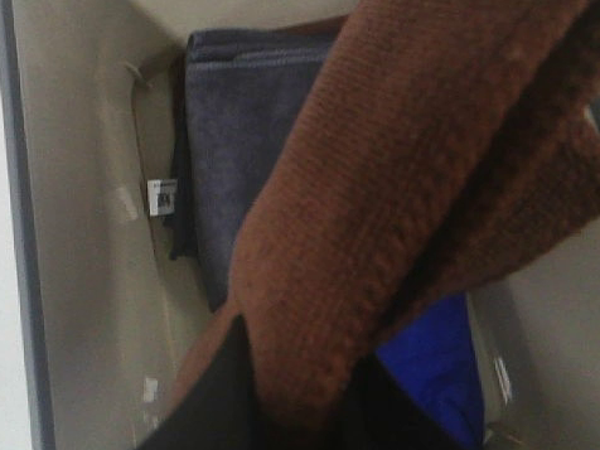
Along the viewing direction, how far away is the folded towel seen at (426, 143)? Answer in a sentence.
The distance from the camera to the folded towel seen at (426, 143) is 3.5 inches.
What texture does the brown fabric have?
Ribbed, knit-like
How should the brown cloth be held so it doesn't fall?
Grip it firmly through its folds
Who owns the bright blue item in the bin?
I can't tell from the photo who owns the blue item.
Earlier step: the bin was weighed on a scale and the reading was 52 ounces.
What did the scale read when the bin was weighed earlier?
52 ounces
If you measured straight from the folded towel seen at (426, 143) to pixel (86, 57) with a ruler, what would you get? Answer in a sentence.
The estimated distance from pixel (86, 57) to the folded towel seen at (426, 143) is 12.4 inches.
